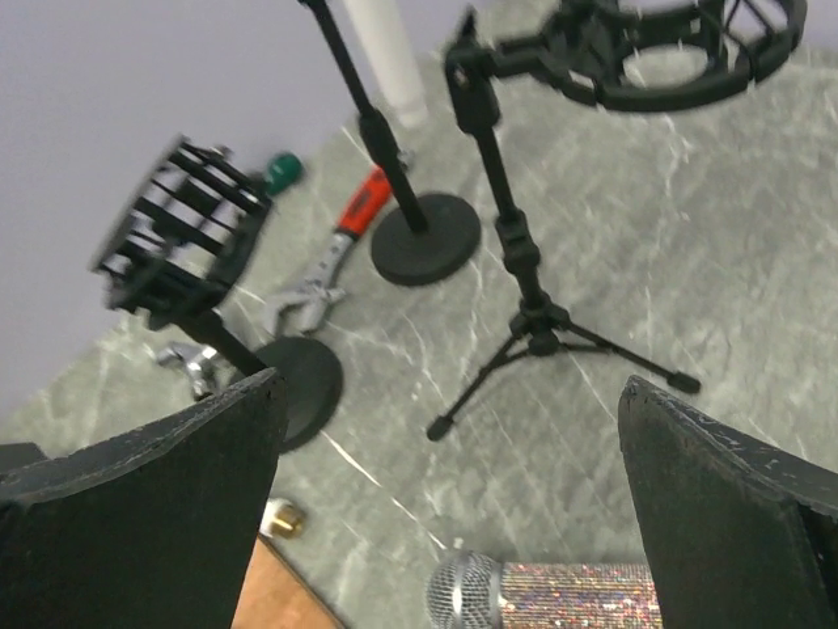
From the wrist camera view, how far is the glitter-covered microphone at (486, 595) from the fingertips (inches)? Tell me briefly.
The gap from the gripper tips to the glitter-covered microphone at (486, 595) is around 8.9 inches.
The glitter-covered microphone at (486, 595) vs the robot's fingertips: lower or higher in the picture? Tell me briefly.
The glitter-covered microphone at (486, 595) is lower in the picture.
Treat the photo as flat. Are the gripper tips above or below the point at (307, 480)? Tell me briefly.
The gripper tips appear above the point at (307, 480) in the photo.
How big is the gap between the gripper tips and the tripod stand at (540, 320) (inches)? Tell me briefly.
The tripod stand at (540, 320) is located 9.9 inches from the end effector's fingertips.
